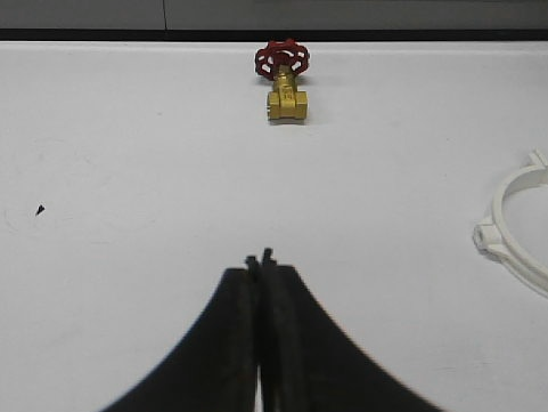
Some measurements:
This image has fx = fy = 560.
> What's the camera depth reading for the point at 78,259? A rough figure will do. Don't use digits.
Thirty-nine centimetres.
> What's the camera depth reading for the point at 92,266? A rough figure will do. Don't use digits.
Thirty-nine centimetres.
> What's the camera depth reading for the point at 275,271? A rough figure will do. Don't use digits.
Twelve centimetres.
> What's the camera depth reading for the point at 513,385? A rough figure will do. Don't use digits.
Thirty-five centimetres.
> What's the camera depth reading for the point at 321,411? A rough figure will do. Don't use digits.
Seven centimetres.
